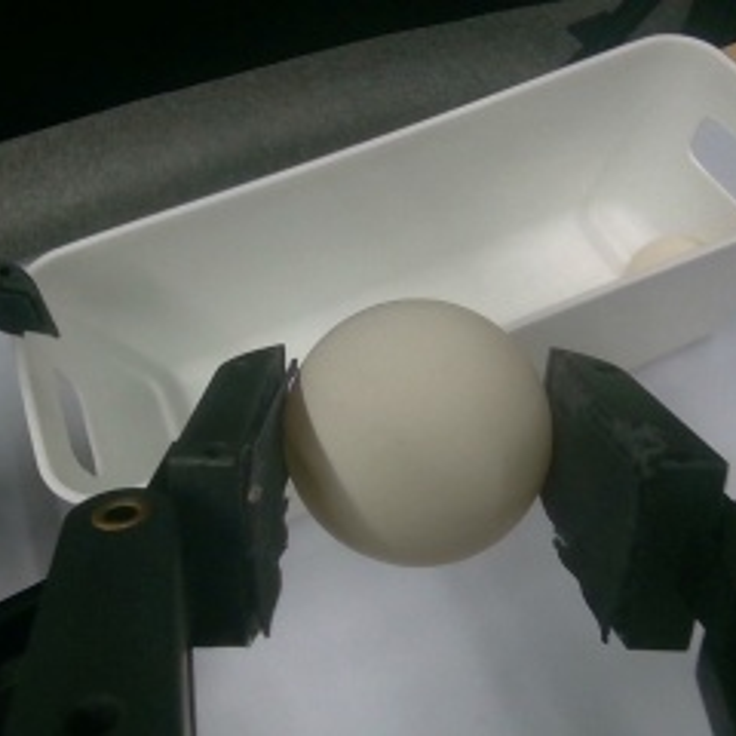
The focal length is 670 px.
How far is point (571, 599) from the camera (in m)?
0.251
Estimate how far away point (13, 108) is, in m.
1.175
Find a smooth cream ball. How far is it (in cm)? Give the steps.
Pixel: (418, 421)
Edge pixels: (286, 433), (550, 433)
Span in pixels = 550 - 286 = 264 px
Actual span ≈ 3.6 cm
Depth = focal length · actual span / span in pixels = 670 · 3.6 / 264 = 9.1 cm
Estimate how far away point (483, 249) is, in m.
0.324
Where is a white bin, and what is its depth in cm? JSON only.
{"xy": [492, 210], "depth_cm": 30.6}
